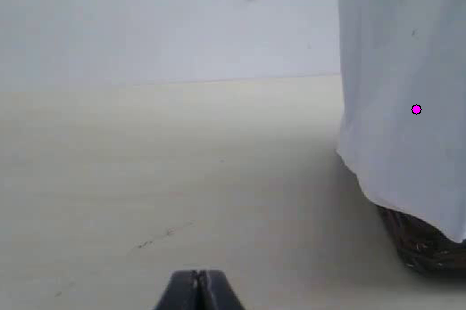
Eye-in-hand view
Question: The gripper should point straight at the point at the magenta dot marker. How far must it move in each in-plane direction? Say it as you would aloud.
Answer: Right: thirteen centimetres / up: two centimetres.

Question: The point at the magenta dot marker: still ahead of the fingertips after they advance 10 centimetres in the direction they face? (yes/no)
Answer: Yes.

